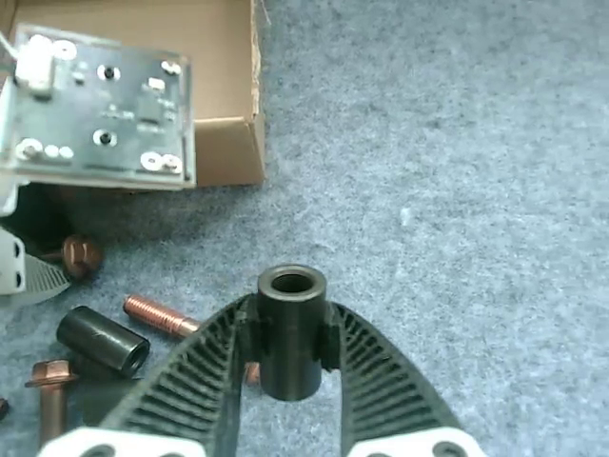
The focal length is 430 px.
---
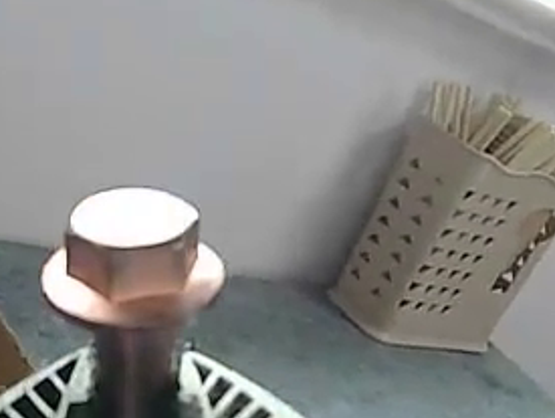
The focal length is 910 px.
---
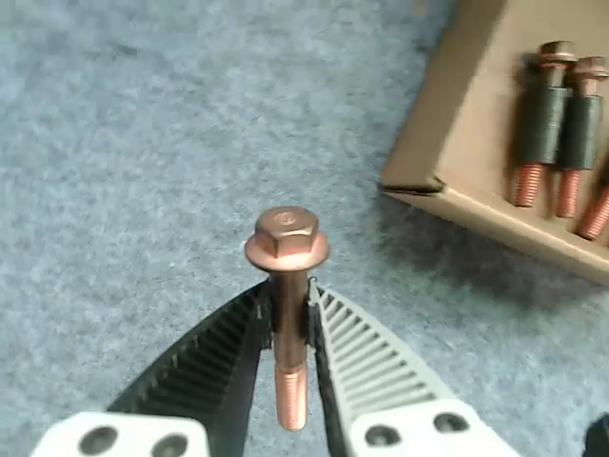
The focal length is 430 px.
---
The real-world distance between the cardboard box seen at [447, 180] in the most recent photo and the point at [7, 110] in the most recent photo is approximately 168 mm.
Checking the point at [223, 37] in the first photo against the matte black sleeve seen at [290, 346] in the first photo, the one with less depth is the matte black sleeve seen at [290, 346] in the first photo.
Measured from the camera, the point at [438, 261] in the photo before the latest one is 676 mm away.
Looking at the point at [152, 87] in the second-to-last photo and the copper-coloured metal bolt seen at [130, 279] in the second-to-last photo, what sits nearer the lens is the copper-coloured metal bolt seen at [130, 279] in the second-to-last photo.
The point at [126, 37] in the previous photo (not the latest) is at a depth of 517 mm.
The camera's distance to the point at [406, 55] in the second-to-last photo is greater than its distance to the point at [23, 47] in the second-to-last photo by 167 mm.
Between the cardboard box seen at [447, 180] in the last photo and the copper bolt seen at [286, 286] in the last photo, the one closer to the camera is the copper bolt.
